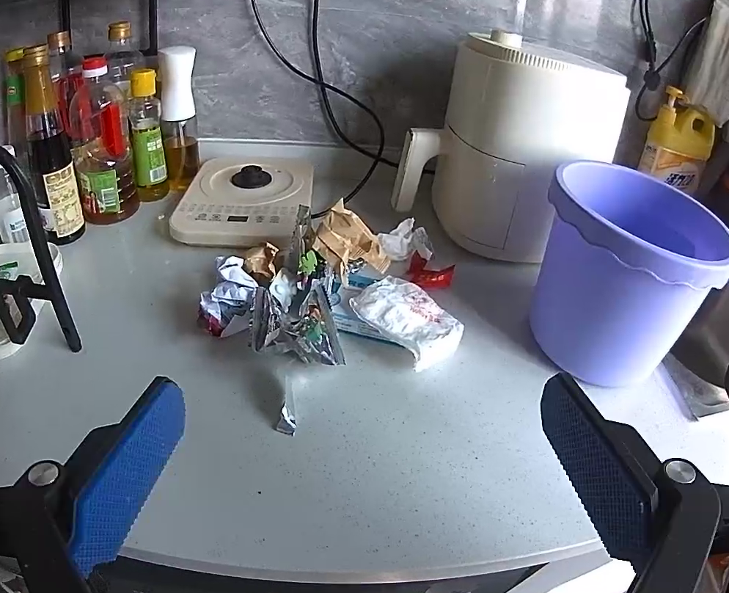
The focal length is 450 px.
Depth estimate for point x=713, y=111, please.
About 55.7cm.

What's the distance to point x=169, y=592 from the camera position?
About 28.8cm.

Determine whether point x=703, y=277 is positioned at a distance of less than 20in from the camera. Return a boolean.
True

